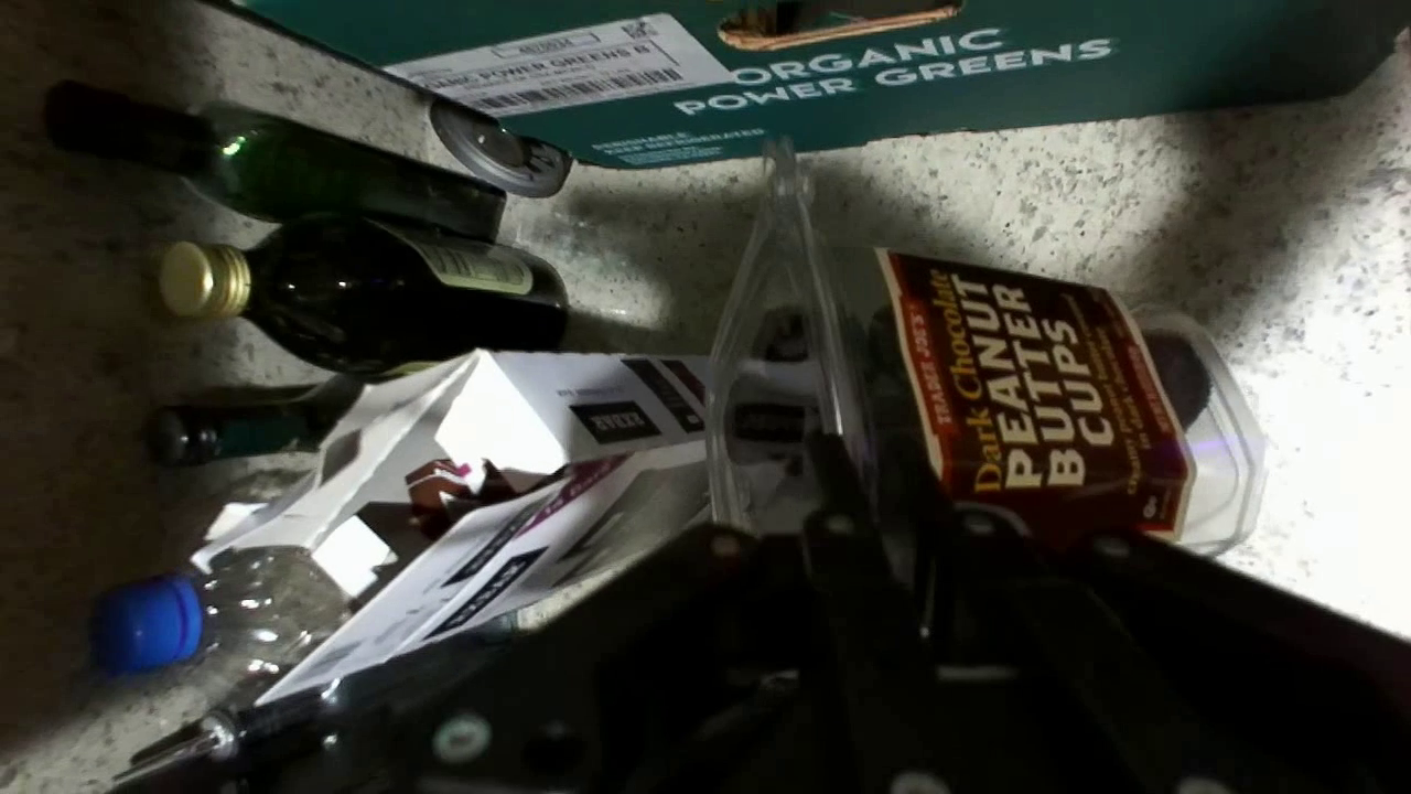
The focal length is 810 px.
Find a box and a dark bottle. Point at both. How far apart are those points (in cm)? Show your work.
Box: at (648, 84), depth ≈ 37.7 cm
Dark bottle: at (379, 299), depth ≈ 43.7 cm
Difference in the image plane ≈ 17.6 cm
Depth difference = 43.7 − 37.7 = 6.0 cm
Distance = √(difference in the image plane² + depth difference²) = √(17.6² + 6.0²) = 18.6 cm
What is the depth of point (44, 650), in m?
0.377
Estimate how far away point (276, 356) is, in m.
0.496
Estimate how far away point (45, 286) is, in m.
0.387
